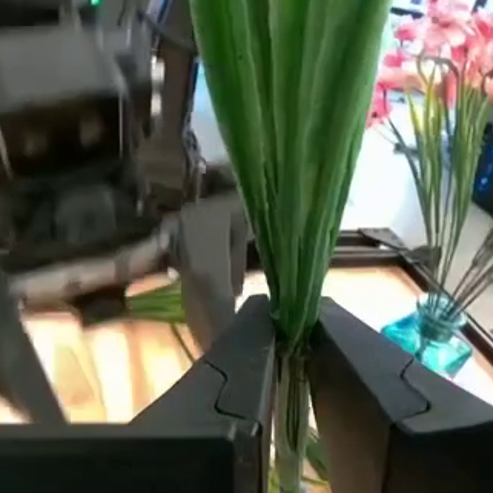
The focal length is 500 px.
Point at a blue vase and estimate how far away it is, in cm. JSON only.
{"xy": [427, 330], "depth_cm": 45.8}
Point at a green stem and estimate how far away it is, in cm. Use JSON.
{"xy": [294, 386], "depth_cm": 10.0}
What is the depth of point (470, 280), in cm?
40.8
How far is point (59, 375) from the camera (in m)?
0.46
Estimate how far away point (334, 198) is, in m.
0.09
